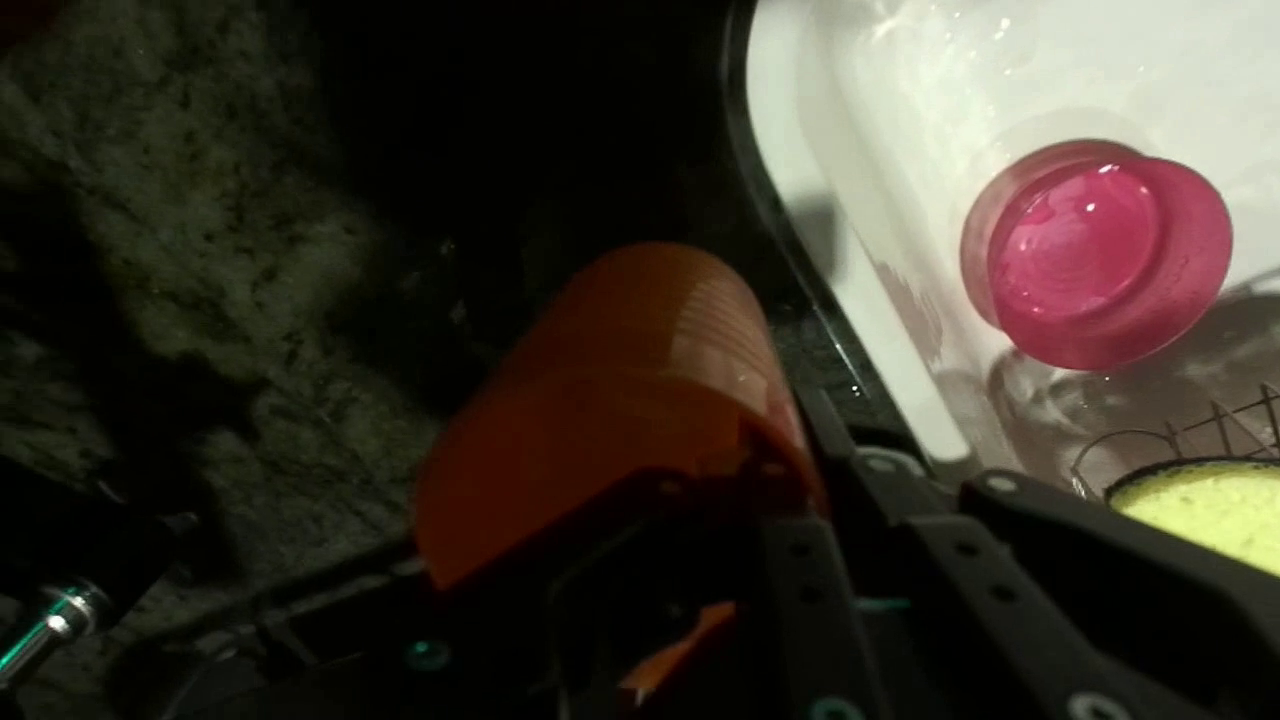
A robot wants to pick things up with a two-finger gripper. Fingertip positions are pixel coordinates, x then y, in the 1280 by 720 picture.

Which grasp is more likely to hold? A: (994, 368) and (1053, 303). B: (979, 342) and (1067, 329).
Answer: A

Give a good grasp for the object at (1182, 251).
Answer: [[1139, 202], [1185, 147]]

